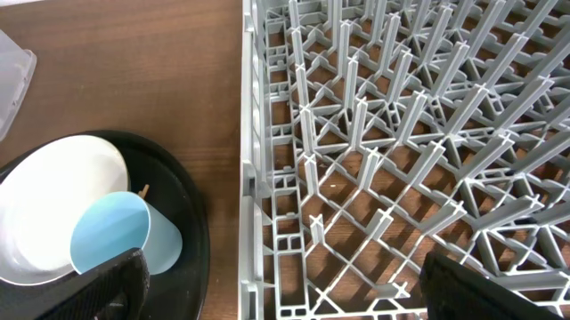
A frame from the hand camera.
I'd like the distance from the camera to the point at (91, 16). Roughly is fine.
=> It's 55cm away.
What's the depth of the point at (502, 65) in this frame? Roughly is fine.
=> About 30cm from the camera.
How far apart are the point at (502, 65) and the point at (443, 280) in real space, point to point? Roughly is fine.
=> 32cm or so.
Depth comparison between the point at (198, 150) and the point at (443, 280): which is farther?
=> The point at (198, 150), by depth.
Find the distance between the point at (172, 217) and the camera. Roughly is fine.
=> It's about 34cm away.
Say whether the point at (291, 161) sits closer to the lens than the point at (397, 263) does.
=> no
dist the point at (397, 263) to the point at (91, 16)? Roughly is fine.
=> It's about 67cm.
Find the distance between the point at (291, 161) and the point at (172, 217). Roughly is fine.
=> Somewhere around 16cm.
